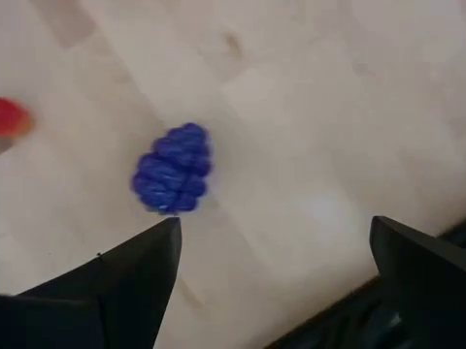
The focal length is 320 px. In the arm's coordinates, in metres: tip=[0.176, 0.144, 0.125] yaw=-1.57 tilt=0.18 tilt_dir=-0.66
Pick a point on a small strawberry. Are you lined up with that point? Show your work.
Small strawberry: pixel (5, 124)
Where the gripper would land: (239, 163)
Gap right in the picture ≈ -0.156 m
Gap up in the picture ≈ 0.031 m
Picture right, in the arm's axes = (cos(yaw), sin(yaw)) = (cos(-1.57), sin(-1.57)) = (0.001, -1.000)
Picture up, in the arm's axes = (-sin(yaw), cos(yaw)) = (1.000, 0.001)
Move = gap right × picture right + gap up × picture up = -0.156 × (0.001, -1.000) + 0.031 × (1.000, 0.001) = (0.031, 0.156) m
Goal = tip + move = (0.176, 0.144) + (0.031, 0.156) = (0.207, 0.300) m
Length of the move = √(0.031² + 0.156²) = 0.159 m
Lined up (within 0.02 m)? 0.159 ≥ 0.02, so no
